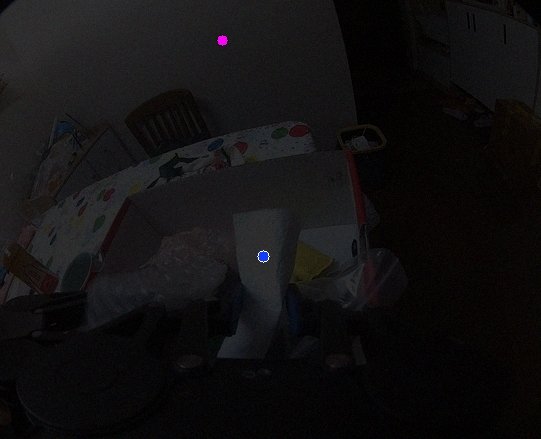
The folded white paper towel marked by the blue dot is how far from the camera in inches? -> roughly 5.6 in
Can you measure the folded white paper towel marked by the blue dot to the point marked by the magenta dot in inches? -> roughly 42.4 in
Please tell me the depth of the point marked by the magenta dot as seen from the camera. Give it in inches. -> roughly 32.4 in
